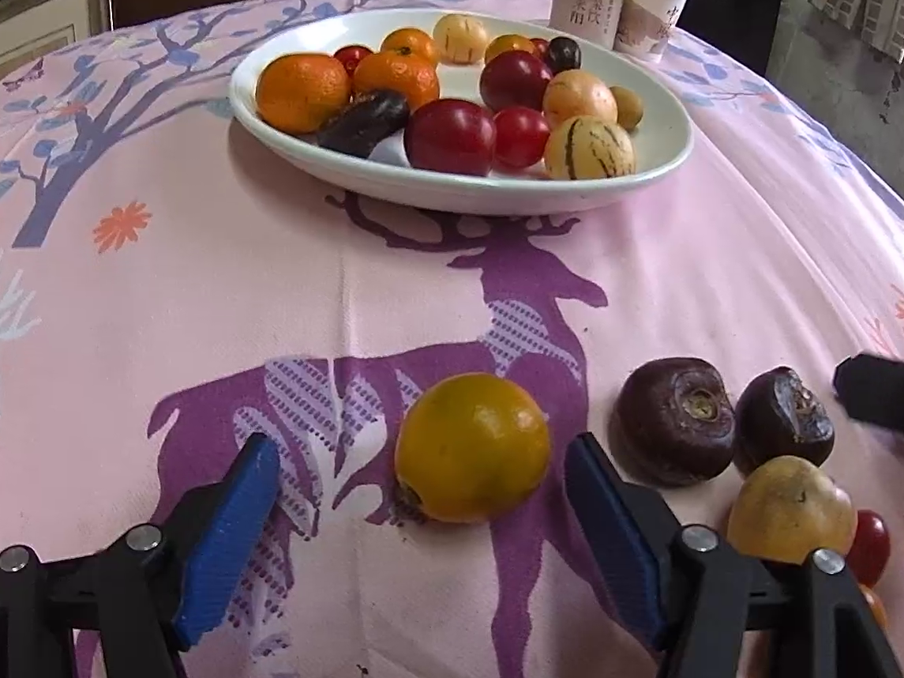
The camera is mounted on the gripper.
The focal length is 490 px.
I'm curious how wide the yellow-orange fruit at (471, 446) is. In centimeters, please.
The yellow-orange fruit at (471, 446): about 3.8 centimeters.

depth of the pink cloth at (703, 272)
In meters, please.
0.193 meters, roughly.

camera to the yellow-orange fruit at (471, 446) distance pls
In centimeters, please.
About 10.3 centimeters.

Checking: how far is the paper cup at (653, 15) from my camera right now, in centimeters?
The depth is 35.0 centimeters.

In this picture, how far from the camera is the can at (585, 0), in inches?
I'd estimate 13.6 inches.

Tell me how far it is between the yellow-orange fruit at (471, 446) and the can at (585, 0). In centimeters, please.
Estimated: 41.6 centimeters.

